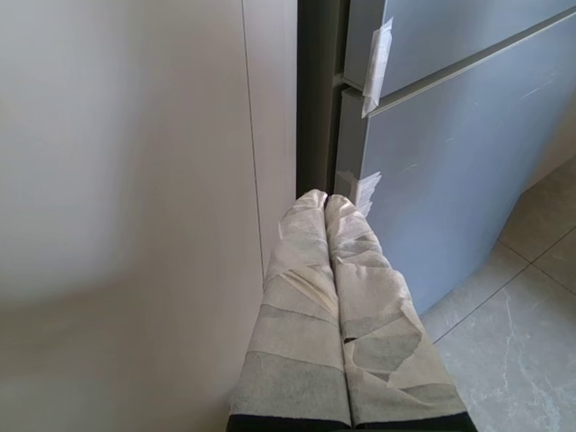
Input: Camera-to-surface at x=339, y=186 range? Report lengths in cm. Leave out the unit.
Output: 63.7
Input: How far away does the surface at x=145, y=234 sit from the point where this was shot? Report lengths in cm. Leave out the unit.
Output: 53.0
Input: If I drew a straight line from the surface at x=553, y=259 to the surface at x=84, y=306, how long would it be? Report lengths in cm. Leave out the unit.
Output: 134.7
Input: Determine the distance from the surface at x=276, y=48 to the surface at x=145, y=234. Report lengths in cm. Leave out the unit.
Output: 25.0
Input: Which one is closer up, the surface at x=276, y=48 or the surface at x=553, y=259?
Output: surface at x=276, y=48
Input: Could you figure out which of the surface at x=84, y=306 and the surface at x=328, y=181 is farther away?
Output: surface at x=328, y=181
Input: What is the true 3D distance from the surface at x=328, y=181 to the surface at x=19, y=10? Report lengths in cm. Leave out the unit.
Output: 42.0
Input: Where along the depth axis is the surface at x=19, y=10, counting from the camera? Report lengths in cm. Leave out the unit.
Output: 32.2
